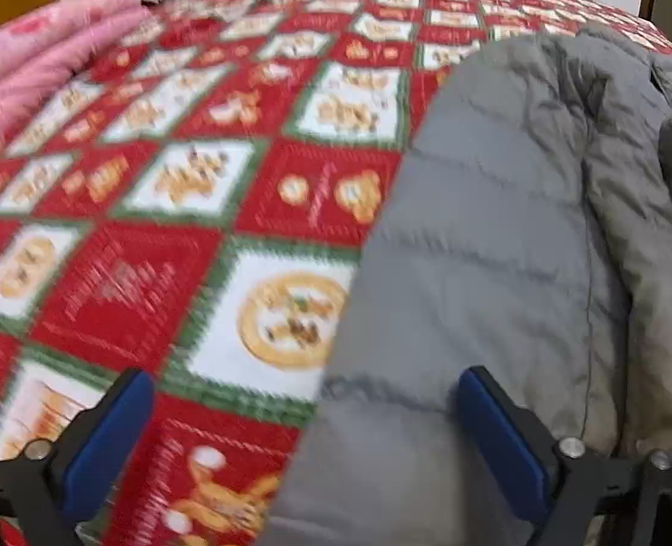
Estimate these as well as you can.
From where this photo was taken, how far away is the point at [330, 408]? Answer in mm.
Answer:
115 mm
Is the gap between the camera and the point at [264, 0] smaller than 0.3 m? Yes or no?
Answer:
no
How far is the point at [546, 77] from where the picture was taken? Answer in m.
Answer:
0.225 m
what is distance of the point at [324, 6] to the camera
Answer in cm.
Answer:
46.6 cm
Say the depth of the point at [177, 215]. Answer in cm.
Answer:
20.1 cm
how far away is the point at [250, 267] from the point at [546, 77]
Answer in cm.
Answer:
26.0 cm
